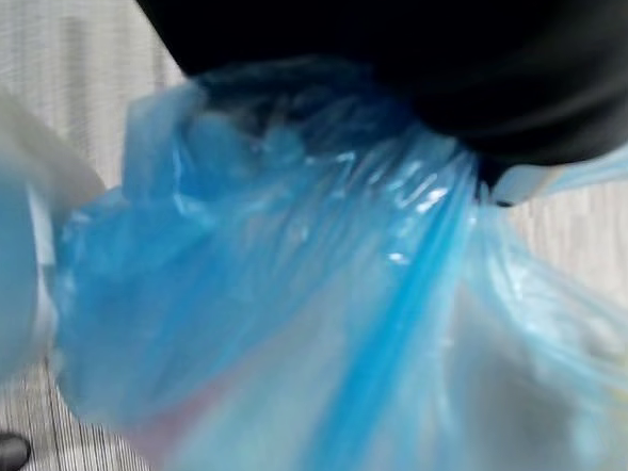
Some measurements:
Depth-wise, which is further back, point (216, 69) or point (20, 454)? Answer in a sentence.
Point (20, 454) is further away.
Which one is closer up, point (469, 174) or point (32, 335)? Answer in a sentence.
It looks like point (469, 174) is nearer.
Estimate how far from the lens point (549, 187) is. A rough figure will do. Answer in a sentence.
The depth is 0.08 m.
Taking 0.1 m as the threshold, is point (223, 79) beyond it from the camera? (Y/N)
N.
What's the depth to point (203, 82)? A rough figure will do. Answer in a sentence.
It's 0.08 m away.
